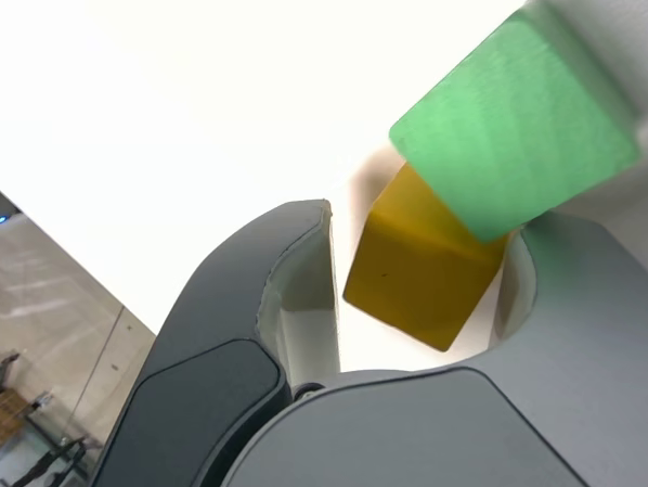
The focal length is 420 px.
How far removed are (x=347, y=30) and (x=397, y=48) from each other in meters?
0.018

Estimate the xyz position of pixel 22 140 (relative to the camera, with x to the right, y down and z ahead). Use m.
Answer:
(-0.189, -0.065, 0.263)

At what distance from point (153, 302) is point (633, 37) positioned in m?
0.294

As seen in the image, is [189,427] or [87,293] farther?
[87,293]

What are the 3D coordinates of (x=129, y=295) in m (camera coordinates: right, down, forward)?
(-0.143, 0.038, 0.311)

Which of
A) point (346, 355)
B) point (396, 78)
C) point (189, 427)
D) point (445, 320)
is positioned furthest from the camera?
point (346, 355)

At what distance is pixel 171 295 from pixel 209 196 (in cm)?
10.3

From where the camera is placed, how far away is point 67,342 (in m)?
2.678

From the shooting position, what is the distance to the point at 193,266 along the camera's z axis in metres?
0.252

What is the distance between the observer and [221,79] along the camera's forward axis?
6.69 inches

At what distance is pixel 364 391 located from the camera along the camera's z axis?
0.198 ft

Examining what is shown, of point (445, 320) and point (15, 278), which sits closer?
point (445, 320)

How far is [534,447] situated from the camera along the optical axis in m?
0.051

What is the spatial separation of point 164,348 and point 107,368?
286.7cm

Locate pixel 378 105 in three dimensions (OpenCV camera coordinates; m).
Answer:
(0.019, -0.048, 0.146)

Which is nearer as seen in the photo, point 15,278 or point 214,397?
point 214,397

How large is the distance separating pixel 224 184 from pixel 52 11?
110 millimetres

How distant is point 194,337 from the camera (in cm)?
7.7

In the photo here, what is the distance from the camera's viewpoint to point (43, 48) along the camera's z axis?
20.8 centimetres

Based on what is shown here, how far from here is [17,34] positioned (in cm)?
21.1

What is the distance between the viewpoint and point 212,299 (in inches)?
3.31

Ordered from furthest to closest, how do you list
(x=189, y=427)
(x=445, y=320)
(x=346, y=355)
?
(x=346, y=355) → (x=445, y=320) → (x=189, y=427)

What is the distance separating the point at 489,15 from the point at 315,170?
0.270ft
